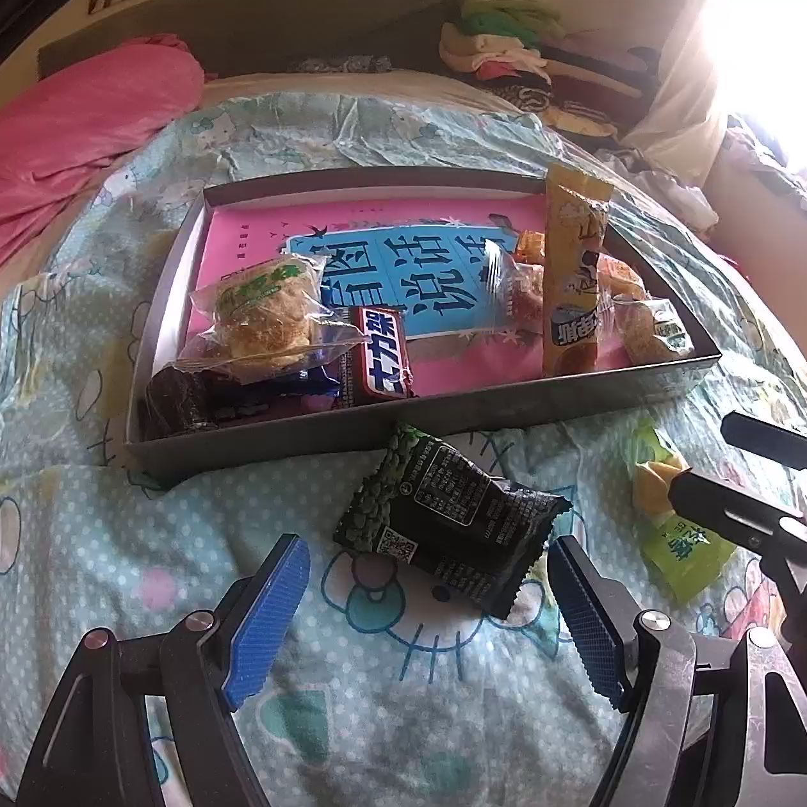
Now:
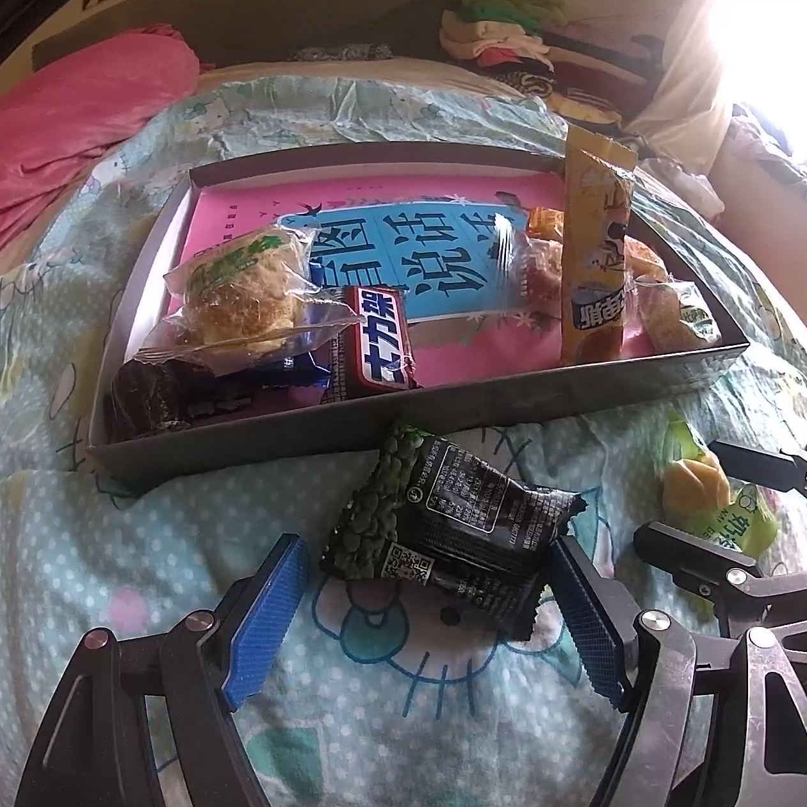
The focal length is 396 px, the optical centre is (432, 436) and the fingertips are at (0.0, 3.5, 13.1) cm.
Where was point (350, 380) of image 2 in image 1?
[356, 389]
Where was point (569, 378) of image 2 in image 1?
[548, 388]
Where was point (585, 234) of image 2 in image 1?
[563, 261]
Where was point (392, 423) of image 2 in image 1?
[395, 423]
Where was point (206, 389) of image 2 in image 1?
[232, 395]
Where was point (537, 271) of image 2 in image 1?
[522, 293]
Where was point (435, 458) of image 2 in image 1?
[426, 458]
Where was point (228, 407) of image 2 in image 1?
[248, 412]
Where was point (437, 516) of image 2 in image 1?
[422, 508]
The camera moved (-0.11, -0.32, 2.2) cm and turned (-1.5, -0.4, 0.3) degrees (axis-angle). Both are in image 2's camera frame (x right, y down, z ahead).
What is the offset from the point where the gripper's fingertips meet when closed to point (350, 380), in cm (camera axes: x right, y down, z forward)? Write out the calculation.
Match in image 1: (356, 389)
Lens distortion: small
Without the rotation = (356, 389) rotated by (1.5, 0.4, -0.3) degrees = (358, 379)
Parallax in x = 358 - 350 = 8 px, too small to triangulate
Depth ≈ 12.6 cm
Right of the camera = (x - centre x) × depth / focal length = (350 - 432) × 12.6 / 396 = -2.6 cm
Down from the camera = (y - centre y) × depth / focal length = (380 - 436) × 12.6 / 396 = -1.8 cm
From the fingertips = (right, down, depth) - fingertips = (-2.6, -1.8, 12.6) - (0.0, 3.5, 13.1) = (-2.6, -5.3, -0.5) cm
Between the fingers? no
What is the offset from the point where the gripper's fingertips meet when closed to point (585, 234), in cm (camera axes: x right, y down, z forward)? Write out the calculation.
Match in image 1: (563, 261)
Lens distortion: too large to triangulate
Depth ≈ 12.9 cm
Right of the camera ≈ 5.9 cm
Down from the camera ≈ -7.7 cm
From the fingertips = (right, down, depth) - fingertips = (5.9, -7.7, 12.9) - (0.0, 3.5, 13.1) = (5.9, -11.2, -0.2) cm
Between the fingers? no
